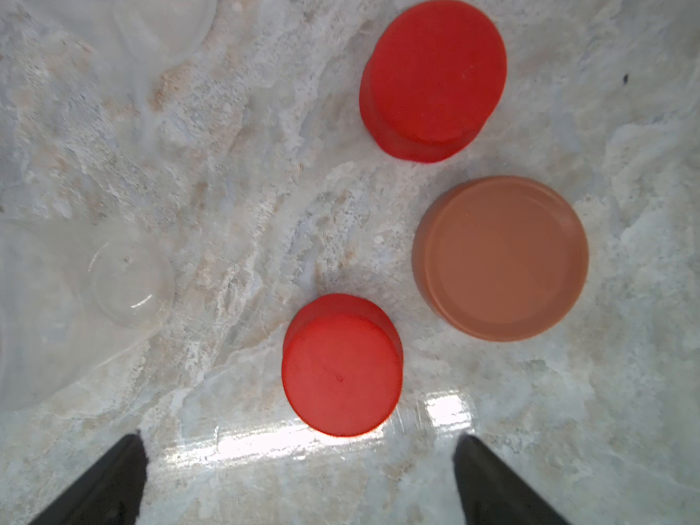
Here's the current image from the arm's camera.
direction to move the brown lid located at <499, 258> to reach the red lid located at <341, 368>, left or right: left
The way the brown lid located at <499, 258> must go, vertically in the frame, to land at the red lid located at <341, 368> is down.
